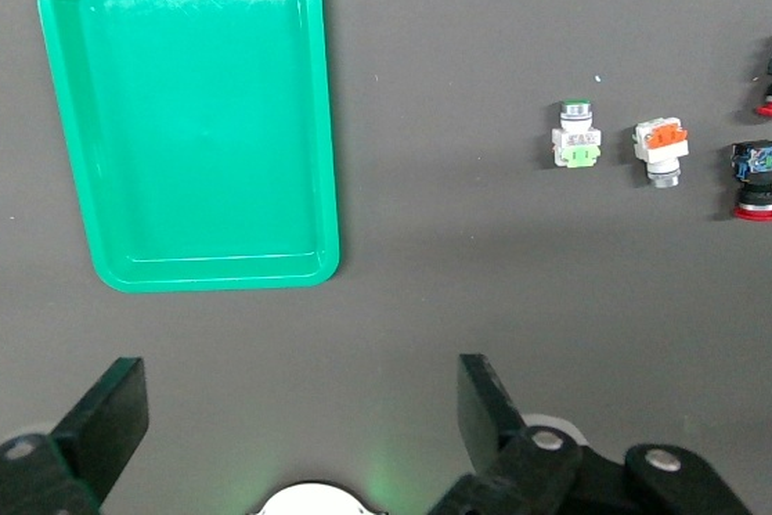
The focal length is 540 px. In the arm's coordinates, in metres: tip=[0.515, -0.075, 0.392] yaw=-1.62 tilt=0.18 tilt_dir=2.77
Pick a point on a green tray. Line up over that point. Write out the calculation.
Green tray: pixel (187, 57)
Where the gripper would land: (349, 147)
Error right in the image: about -0.160 m
Error up in the image: about 0.093 m
Image right, in the arm's axes = (cos(yaw), sin(yaw)) = (cos(-1.62), sin(-1.62)) = (-0.049, -0.999)
Image up, in the arm's axes = (-sin(yaw), cos(yaw)) = (0.999, -0.049)
Move = error right * image right + error up * image up = -0.160 * (-0.049, -0.999) + 0.093 * (0.999, -0.049) = (0.101, 0.155) m
Goal = tip + move = (0.515, -0.075) + (0.101, 0.155) = (0.616, 0.080) m
Distance to move = sqrt(0.101^2 + 0.155^2) = 0.185 m
Lined up before moving (within 0.02 m)? 0.185 >= 0.02, so no
